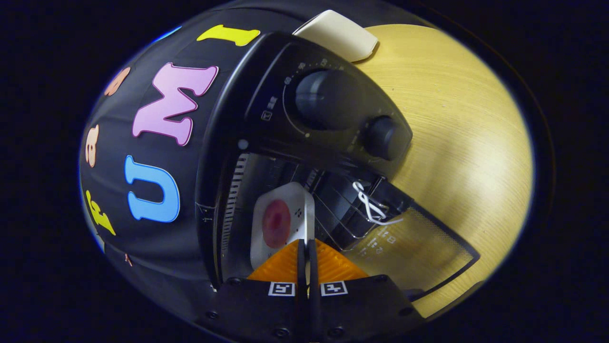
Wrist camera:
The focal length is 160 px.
How much deeper does point (205, 249) sit in the image than the toaster oven near (286, 114), in cm? Reply in plain English. Answer: Depth difference is 2.7 centimetres.
If you measured straight from the toaster oven near (286, 114) to point (357, 151) with a ruler, what would you get, in cm? Reply in plain English. Answer: They're about 6.0 centimetres apart.
Distance from point (323, 107) to point (276, 264), in cm? Reply in plain English. Answer: ~11.7 centimetres
Are the camera and point (357, 151) separated by more than 20 centimetres? Answer: No
What depth would a depth sensor at the camera report for point (323, 107), in cm? Reply in plain English. Answer: Point (323, 107) sits about 6.7 centimetres away.
